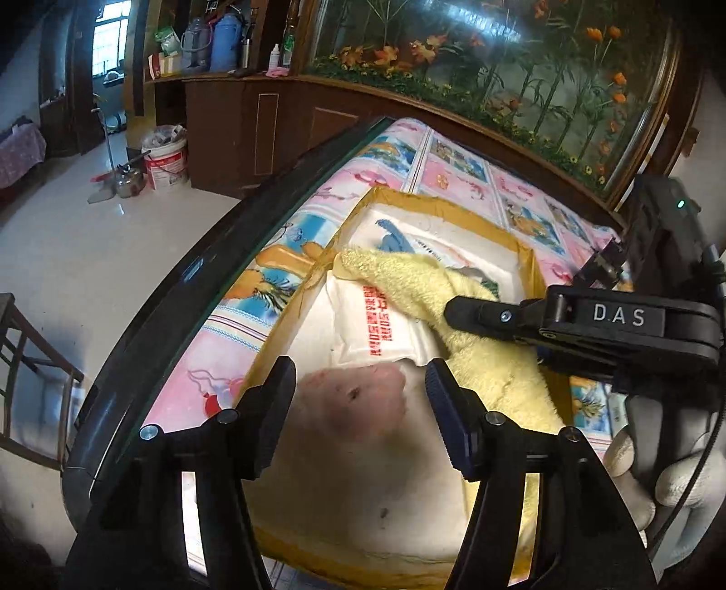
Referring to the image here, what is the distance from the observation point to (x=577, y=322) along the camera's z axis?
0.250ft

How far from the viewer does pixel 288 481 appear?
0.399 feet

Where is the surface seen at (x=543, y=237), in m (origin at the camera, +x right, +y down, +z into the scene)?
(0.312, -0.101, 0.392)

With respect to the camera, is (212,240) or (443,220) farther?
(443,220)

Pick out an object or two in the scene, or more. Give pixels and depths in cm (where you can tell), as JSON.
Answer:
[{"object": "colourful cartoon cloth", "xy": [254, 282], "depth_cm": 20.0}, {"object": "bucket", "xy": [166, 161], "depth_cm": 123.4}, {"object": "wooden chair", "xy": [27, 377]}, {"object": "towel", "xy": [409, 282], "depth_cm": 17.6}, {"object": "cardboard box", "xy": [436, 204], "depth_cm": 26.7}]

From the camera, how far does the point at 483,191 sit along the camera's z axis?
43.4 cm

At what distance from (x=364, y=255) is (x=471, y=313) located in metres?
0.083

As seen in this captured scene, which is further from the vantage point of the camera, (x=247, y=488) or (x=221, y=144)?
(x=221, y=144)

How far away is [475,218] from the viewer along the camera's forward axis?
26.3 cm

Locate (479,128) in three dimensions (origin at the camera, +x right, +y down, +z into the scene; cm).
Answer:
(55.4, -77.6, 103.5)

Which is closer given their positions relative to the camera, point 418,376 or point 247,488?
point 247,488

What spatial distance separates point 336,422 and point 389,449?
0.117 ft

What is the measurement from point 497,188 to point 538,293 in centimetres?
33.8

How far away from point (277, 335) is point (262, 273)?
0.068m

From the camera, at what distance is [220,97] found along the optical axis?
3.316 feet

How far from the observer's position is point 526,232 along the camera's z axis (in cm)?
38.0

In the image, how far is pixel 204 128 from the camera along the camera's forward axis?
115.7cm

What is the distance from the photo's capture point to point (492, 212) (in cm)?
38.6
